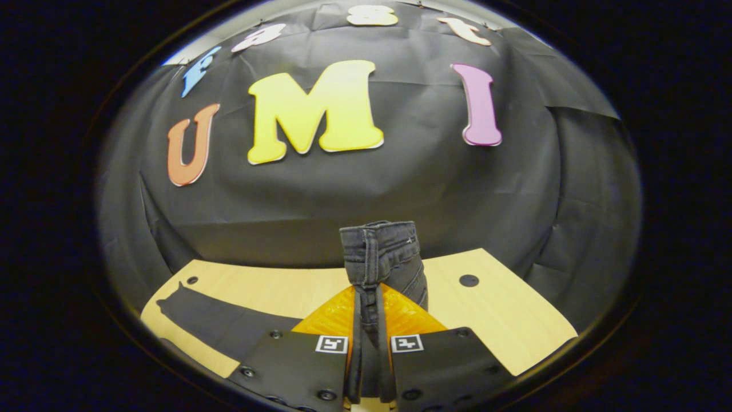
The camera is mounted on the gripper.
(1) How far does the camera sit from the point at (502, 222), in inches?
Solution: That's 20.1 in.
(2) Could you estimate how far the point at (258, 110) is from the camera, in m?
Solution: About 0.363 m.
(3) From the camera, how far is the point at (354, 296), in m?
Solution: 0.119 m or so.
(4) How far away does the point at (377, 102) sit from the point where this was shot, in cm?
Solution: 38.1 cm, roughly.
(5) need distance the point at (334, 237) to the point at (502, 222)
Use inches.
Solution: About 22.3 in, straight-line.
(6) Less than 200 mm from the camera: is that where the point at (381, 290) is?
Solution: yes
